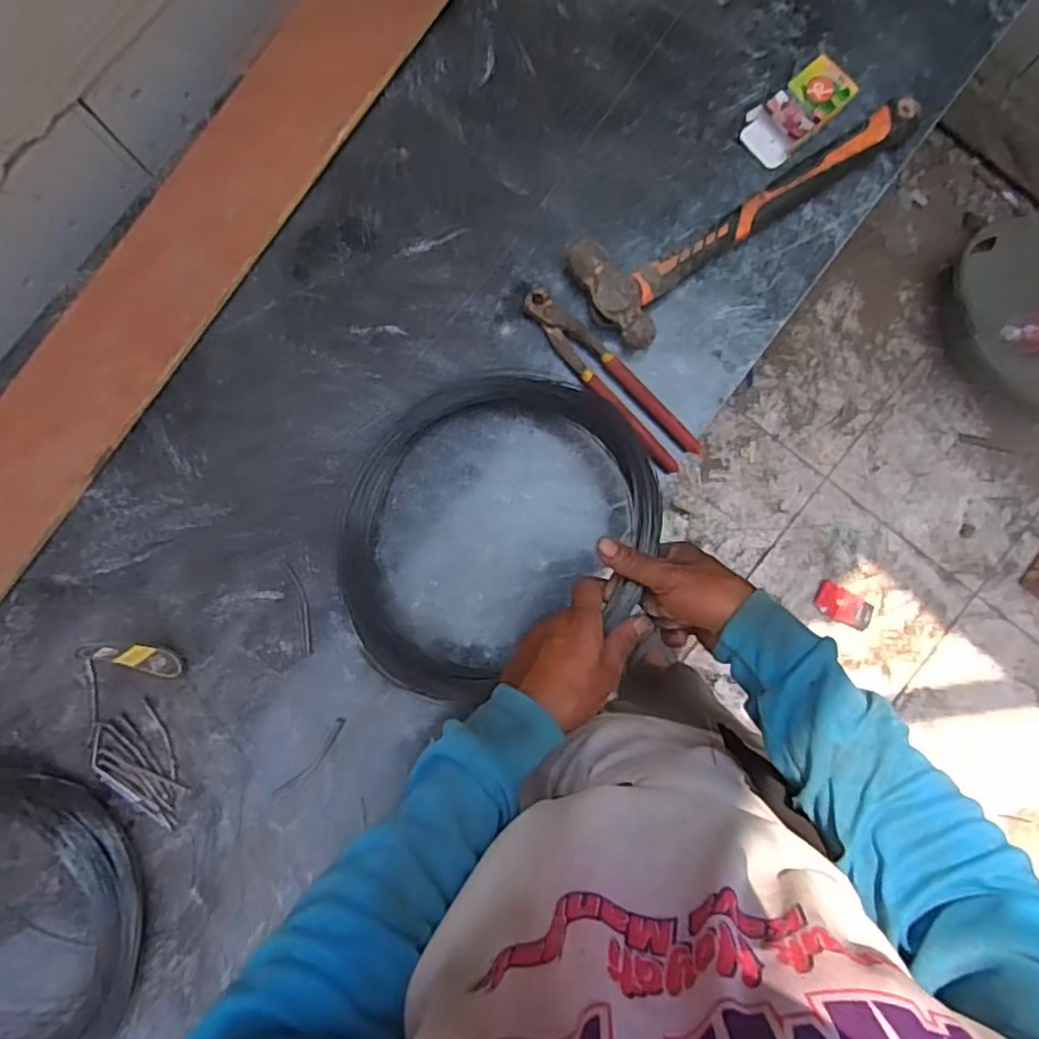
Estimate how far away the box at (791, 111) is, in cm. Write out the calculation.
Opposite edges: (749, 153), (842, 69)
Physical size ≈ 12.6 cm
Apparent size = √((842 − 749)² + (153 − 69)²) = 125 px
Focal length ≈ 640 px
Distance = focal length × physical size / apparent size = 640 × 12.6 / 125 = 64.5 cm
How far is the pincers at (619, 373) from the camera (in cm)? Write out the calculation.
Opposite edges: (532, 288), (686, 453)
Physical size ≈ 22.1 cm
Apparent size = √((686 − 532)² + (453 − 288)²) = 226 px
Distance = focal length × physical size / apparent size = 640 × 22.1 / 226 = 62.6 cm
